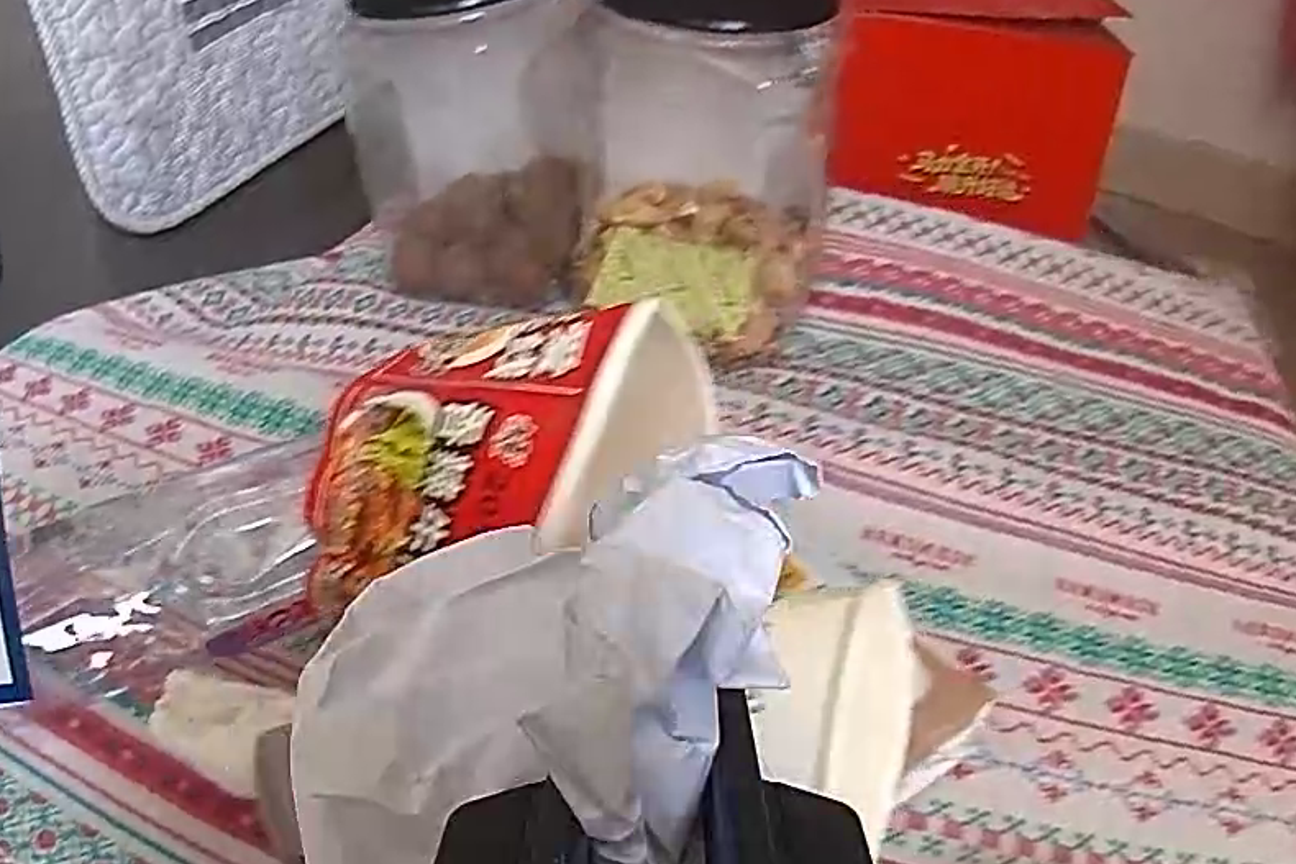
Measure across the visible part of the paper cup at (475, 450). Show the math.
True span ~ 10.7 cm
Edge pixels: (308, 496), (711, 387)
Span in pixels = sqrt((711 - 308)**2 + (496 - 387)**2) = 417 px
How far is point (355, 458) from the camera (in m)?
0.251
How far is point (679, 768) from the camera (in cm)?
9.2
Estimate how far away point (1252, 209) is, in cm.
105.7
